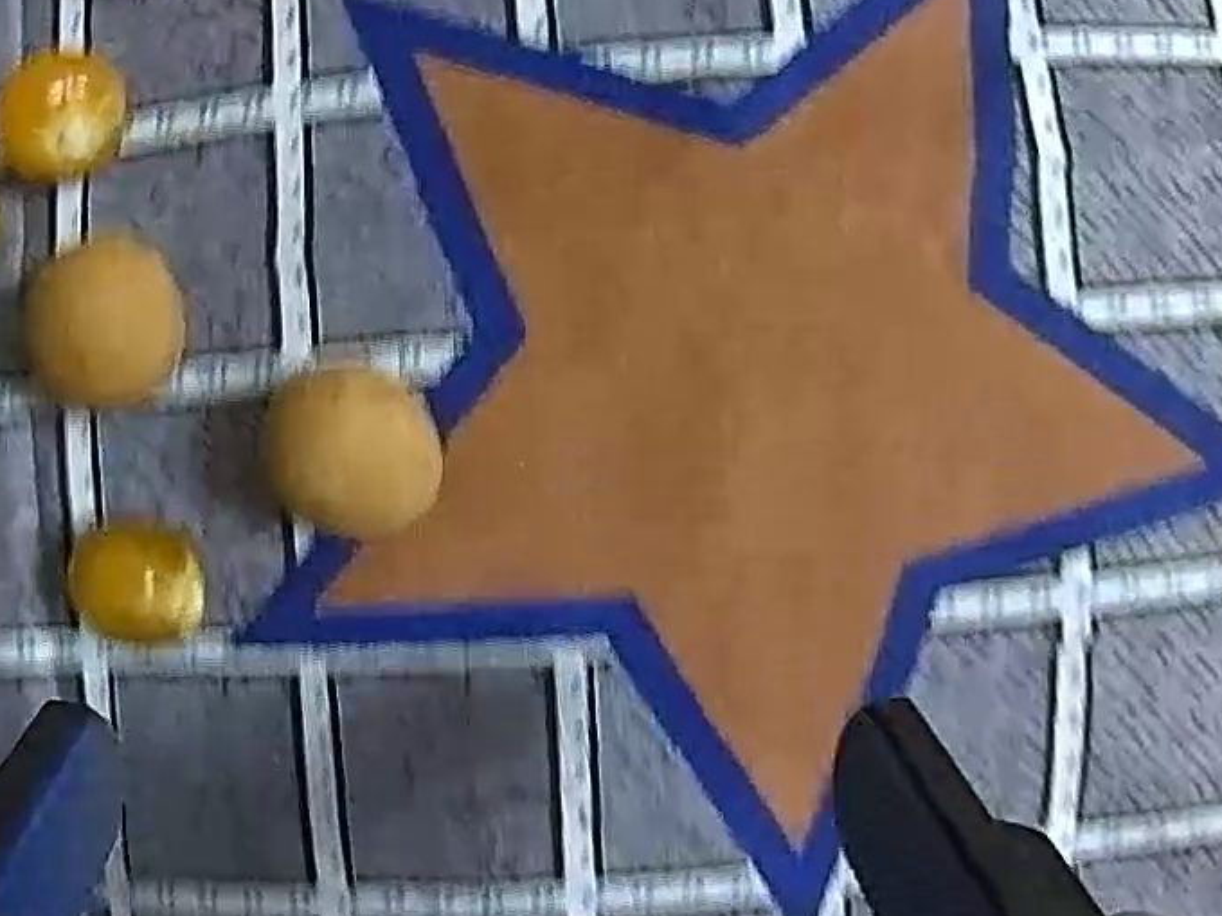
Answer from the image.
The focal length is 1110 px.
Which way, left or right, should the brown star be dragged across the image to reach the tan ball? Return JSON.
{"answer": "left"}
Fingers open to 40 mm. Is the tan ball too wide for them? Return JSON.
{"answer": false}
